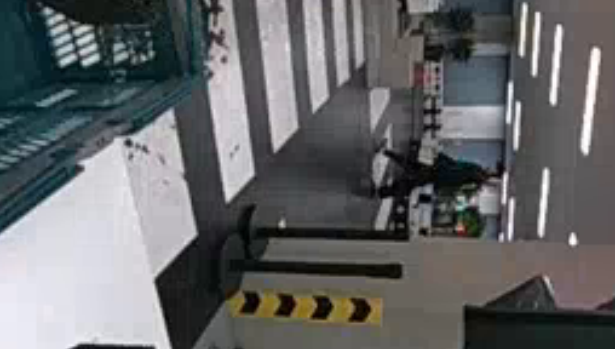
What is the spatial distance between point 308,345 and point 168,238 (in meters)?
0.975

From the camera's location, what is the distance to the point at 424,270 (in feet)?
9.237

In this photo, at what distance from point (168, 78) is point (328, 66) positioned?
13.694ft

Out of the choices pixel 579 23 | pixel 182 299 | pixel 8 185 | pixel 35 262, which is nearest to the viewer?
pixel 8 185

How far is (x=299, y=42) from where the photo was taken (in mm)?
3793

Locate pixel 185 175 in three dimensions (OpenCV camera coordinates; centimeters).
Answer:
(-51.1, 0.7, 228.6)

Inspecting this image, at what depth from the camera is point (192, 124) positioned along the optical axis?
7.679 feet

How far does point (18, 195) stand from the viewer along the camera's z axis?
291 millimetres

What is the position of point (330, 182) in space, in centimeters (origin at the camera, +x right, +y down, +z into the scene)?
(21.9, 7.9, 478.2)

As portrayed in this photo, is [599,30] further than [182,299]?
Yes

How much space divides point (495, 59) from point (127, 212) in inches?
512.34

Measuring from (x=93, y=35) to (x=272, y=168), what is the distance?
2.816m

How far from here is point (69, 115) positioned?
415mm

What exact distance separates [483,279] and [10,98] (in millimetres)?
2591

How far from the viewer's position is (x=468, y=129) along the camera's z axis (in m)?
13.169

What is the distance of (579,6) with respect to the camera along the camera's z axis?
6.417 m

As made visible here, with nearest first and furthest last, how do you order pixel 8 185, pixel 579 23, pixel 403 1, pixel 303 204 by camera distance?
pixel 8 185, pixel 303 204, pixel 579 23, pixel 403 1

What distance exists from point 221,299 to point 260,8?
162.6 cm

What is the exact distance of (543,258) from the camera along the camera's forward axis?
282.8cm

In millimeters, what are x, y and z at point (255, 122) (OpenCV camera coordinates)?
(-286, -294, 3028)

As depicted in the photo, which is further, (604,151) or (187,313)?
(604,151)

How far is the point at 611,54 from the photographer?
503.9 cm

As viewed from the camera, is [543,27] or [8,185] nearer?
[8,185]
